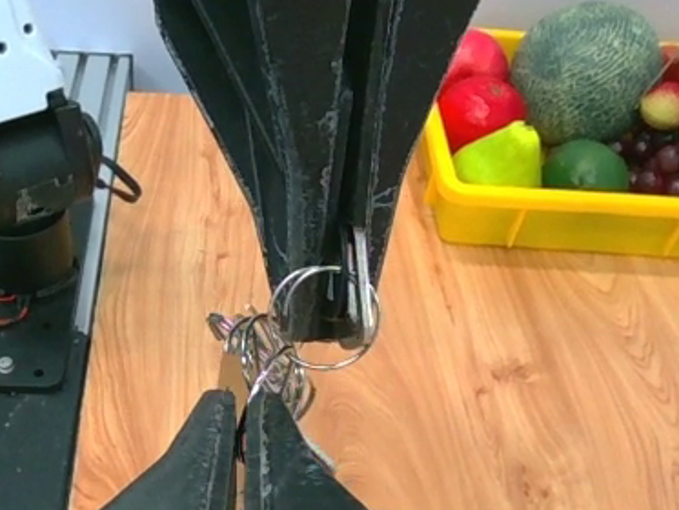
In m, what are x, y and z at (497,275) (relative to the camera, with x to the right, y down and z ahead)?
(0.117, 0.017, 0.611)

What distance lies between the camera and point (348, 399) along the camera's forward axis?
502 mm

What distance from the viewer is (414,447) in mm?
484

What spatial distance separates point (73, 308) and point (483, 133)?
348 mm

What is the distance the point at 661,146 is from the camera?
650mm

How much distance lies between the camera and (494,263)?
620mm

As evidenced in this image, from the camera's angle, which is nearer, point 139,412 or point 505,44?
point 139,412

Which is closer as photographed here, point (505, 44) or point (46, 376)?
point (46, 376)

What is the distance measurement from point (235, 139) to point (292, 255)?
31 mm

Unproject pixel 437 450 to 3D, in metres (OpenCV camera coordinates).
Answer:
(0.059, 0.121, 0.484)

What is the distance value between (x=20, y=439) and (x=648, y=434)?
39.5cm

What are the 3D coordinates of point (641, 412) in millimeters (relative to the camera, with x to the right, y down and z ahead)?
(197, 105, 534)

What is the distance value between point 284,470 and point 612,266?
1.906 feet

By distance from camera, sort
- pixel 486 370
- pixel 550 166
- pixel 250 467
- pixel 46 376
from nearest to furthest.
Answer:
pixel 250 467 < pixel 46 376 < pixel 486 370 < pixel 550 166

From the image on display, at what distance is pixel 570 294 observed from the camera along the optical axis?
0.608 meters

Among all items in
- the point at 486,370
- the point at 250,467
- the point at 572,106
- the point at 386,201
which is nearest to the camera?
the point at 250,467

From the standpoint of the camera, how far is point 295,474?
9.9 centimetres

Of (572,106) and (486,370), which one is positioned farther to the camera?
(572,106)

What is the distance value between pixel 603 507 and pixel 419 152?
13.75 inches

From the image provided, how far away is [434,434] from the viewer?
49.3 cm

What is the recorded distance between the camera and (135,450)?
44.8 cm

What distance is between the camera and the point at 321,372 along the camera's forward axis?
0.514 metres

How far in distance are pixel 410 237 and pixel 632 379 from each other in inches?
7.45
